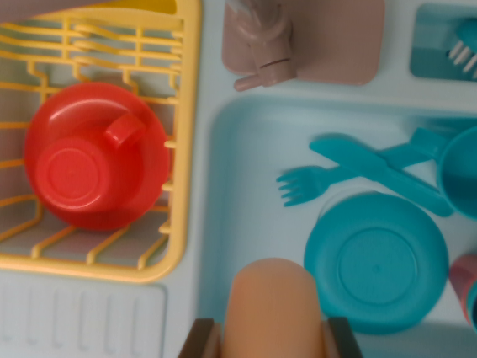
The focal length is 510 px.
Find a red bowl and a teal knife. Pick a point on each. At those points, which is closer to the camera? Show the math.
Red bowl: at (95, 156), depth ≈ 31.1 cm
Teal knife: at (378, 173), depth ≈ 35.0 cm
Compare the depths: 31.1 < 35.0
Closer: red bowl
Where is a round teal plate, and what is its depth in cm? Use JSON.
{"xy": [376, 261], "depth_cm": 34.8}
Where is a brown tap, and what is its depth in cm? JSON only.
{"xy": [262, 33], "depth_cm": 22.8}
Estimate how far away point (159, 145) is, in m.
0.34
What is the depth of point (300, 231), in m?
0.36
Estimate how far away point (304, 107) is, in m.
0.34
